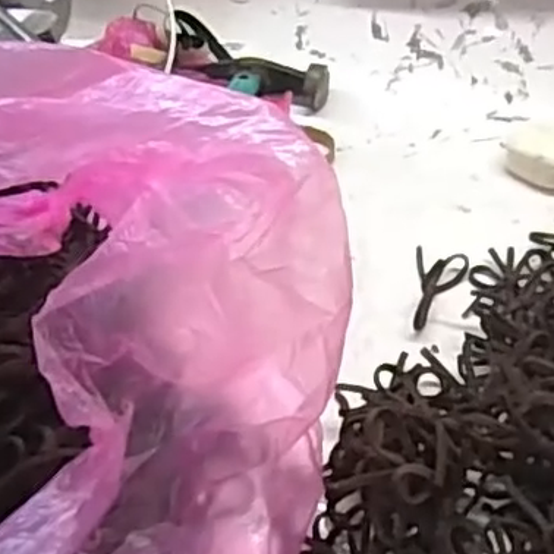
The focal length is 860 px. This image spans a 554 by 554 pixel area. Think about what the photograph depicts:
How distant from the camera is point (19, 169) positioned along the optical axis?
34.9 cm

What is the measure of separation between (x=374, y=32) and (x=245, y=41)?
0.11m

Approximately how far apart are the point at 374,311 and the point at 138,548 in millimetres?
211

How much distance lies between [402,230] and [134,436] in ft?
0.84

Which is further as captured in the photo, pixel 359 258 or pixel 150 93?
pixel 359 258

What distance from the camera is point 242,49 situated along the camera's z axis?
2.371 feet

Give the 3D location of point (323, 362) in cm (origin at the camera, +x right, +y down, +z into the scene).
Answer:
(2.0, 3.6, 36.6)

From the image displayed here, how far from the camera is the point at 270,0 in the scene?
2.366ft

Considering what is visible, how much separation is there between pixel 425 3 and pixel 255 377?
0.42m

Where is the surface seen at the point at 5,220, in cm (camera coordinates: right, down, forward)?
(-13.2, -2.8, 43.8)

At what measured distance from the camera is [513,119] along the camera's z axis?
2.175 feet

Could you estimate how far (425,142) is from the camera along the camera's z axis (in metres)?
0.65

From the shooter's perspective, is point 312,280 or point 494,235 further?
point 494,235

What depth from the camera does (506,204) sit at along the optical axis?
0.60 metres

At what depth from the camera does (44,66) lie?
0.39 metres

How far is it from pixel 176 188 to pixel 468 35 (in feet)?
1.33

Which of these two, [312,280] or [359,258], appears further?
[359,258]

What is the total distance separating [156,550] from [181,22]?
47.6cm

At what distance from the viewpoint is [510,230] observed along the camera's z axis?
576 millimetres

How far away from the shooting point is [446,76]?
0.68 meters

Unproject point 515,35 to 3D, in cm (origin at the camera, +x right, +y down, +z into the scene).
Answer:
(19.1, -19.3, 66.6)
